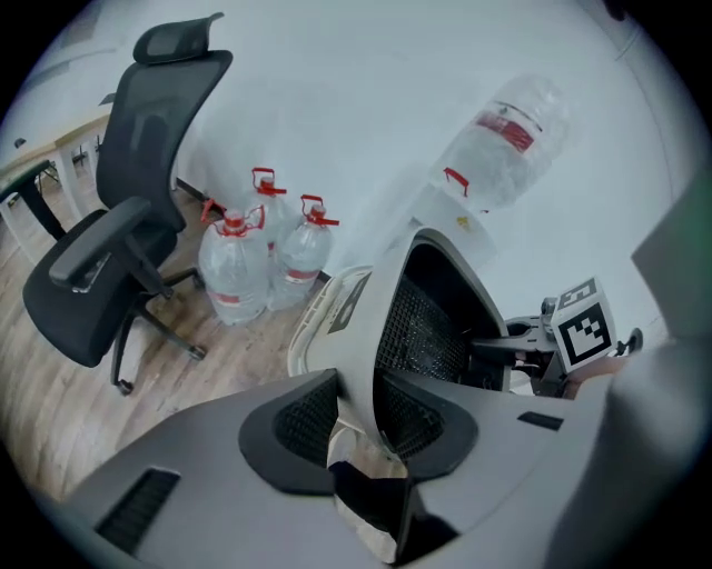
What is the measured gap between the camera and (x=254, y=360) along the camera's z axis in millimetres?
647

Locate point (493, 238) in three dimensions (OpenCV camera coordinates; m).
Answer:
(0.640, -0.217, 0.635)

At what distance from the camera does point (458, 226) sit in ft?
1.32

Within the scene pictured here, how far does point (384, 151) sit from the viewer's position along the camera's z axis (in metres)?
0.55

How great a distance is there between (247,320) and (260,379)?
0.912 ft

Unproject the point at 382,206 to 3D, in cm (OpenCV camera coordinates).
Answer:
(11.9, -35.1, 69.7)

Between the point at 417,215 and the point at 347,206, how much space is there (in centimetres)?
42.0

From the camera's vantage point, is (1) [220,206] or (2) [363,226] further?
(1) [220,206]

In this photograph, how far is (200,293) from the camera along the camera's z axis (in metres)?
0.66

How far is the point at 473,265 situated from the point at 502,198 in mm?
220

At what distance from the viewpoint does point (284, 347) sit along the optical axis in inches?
29.55

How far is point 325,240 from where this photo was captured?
72.9cm

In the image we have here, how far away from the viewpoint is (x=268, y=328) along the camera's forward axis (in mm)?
762

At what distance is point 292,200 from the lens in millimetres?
677

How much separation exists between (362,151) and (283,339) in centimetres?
91.6

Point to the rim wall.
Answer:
[389,323]

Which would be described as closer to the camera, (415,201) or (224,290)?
(415,201)

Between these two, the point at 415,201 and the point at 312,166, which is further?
the point at 312,166
